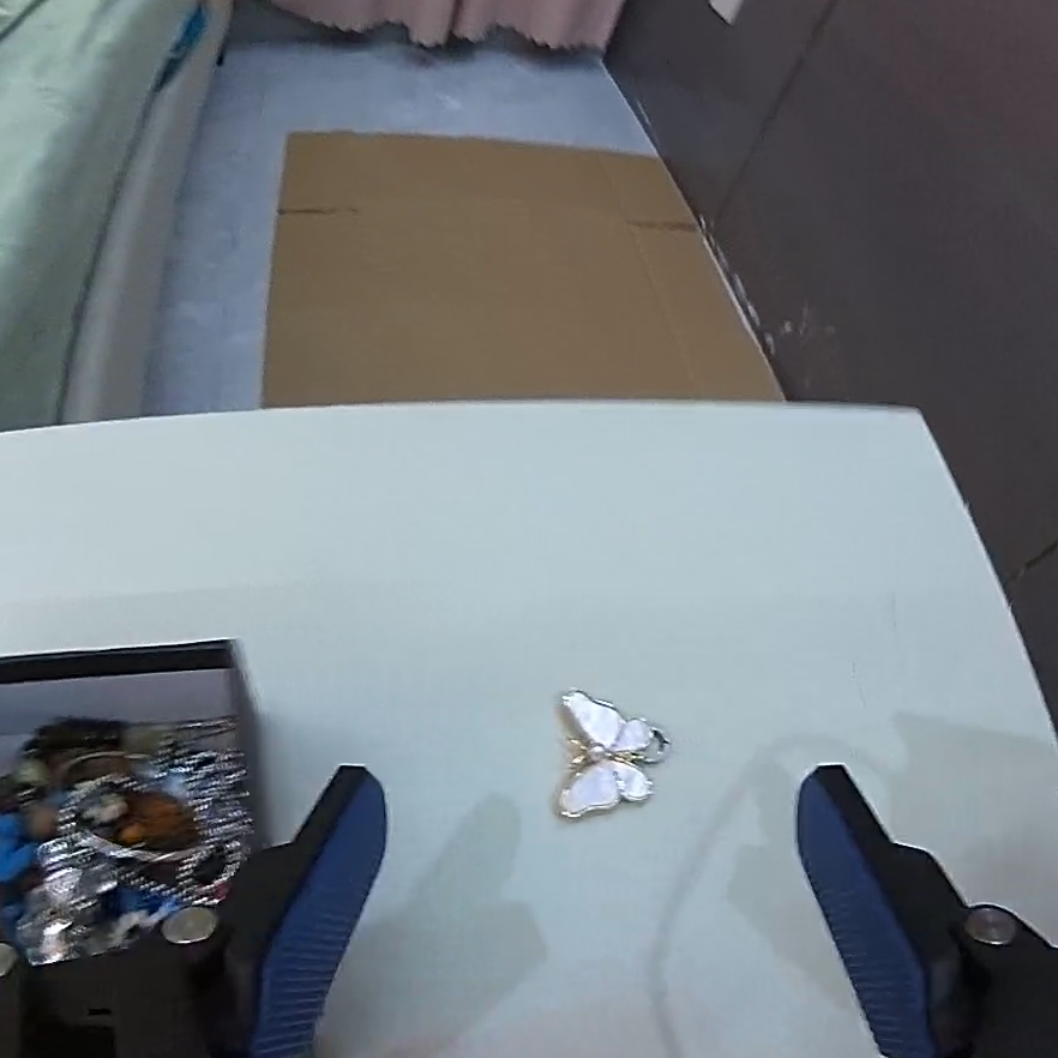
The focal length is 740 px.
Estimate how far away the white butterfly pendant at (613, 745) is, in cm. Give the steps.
True size ~ 3.2 cm
Opposite edges: (612, 808), (615, 708)
Apparent size = sqrt((615 - 612)**2 + (808 - 708)**2) = 100 px
Depth = focal length * true size / apparent size = 740 * 3.2 / 100 = 23.7 cm
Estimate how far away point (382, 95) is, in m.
1.101
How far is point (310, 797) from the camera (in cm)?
19.7
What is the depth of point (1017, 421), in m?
0.632
